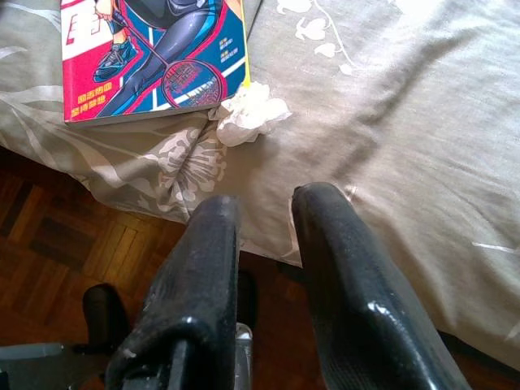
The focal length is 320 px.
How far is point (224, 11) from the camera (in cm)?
21.4
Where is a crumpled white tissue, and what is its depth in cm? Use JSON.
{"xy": [248, 115], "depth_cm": 19.9}
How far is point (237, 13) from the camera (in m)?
0.215
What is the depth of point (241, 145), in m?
0.212
